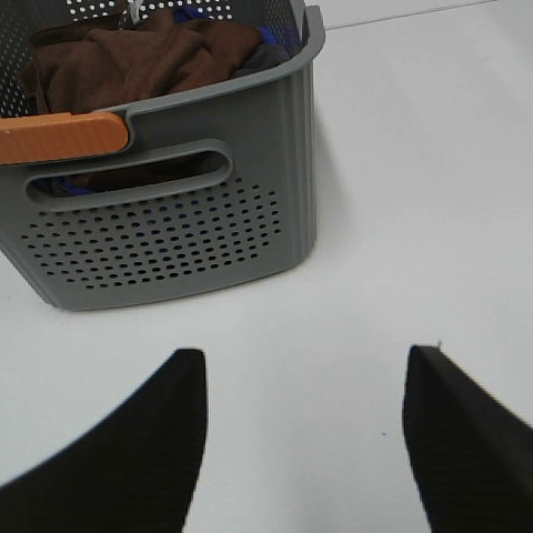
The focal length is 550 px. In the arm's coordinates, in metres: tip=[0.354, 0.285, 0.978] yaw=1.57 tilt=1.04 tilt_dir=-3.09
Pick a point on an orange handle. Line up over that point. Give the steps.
Orange handle: at (40, 137)
Spot straight below the gripper: below the image
Gap right in the image ~ -0.143 m
Gap up in the image ~ 0.174 m
Image right, in the arm's axes = (cos(yaw), sin(yaw)) = (cos(1.57), sin(1.57)) = (0.001, 1.000)
Image up, in the arm's axes = (-sin(yaw), cos(yaw)) = (-1.000, 0.001)
Move = gap right * image right + gap up * image up = -0.143 * (0.001, 1.000) + 0.174 * (-1.000, 0.001) = (-0.174, -0.143) m
Goal = tip + move = (0.354, 0.285) + (-0.174, -0.143) = (0.180, 0.142) m
Distance to move = sqrt((-0.174)**2 + (-0.143)**2) = 0.225 m
Lined up to begin with (within 0.02 m)? 0.225 >= 0.02, so no
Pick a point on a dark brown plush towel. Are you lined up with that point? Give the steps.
Dark brown plush towel: at (139, 54)
Spot straight below the gripper: below the image
Gap right in the image ~ -0.133 m
Gap up in the image ~ 0.327 m
Image right, in the arm's axes = (cos(yaw), sin(yaw)) = (cos(1.57), sin(1.57)) = (0.001, 1.000)
Image up, in the arm's axes = (-sin(yaw), cos(yaw)) = (-1.000, 0.001)
Move = gap right * image right + gap up * image up = -0.133 * (0.001, 1.000) + 0.327 * (-1.000, 0.001) = (-0.327, -0.133) m
Goal = tip + move = (0.354, 0.285) + (-0.327, -0.133) = (0.027, 0.152) m
Distance to move = sqrt((-0.327)**2 + (-0.133)**2) = 0.353 m
Lined up (within 0.02 m)? 0.353 >= 0.02, so no
